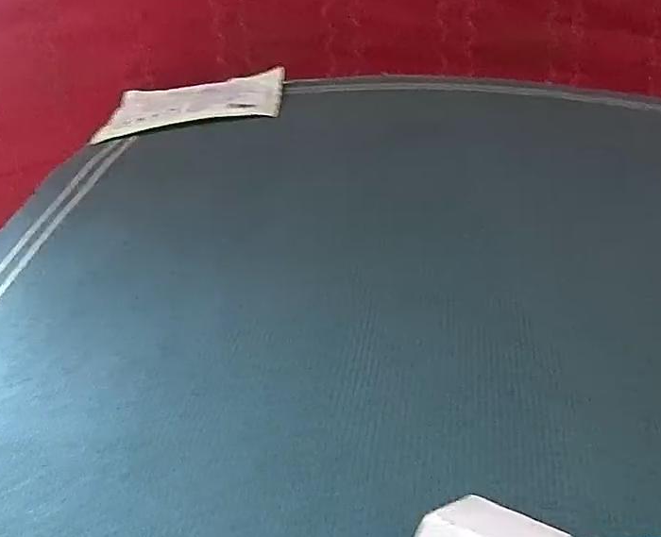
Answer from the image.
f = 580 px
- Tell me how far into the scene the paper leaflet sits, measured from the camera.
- 45.8 centimeters
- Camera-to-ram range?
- I don't see the ram anywhere in the frame.
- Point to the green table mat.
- [255, 372]
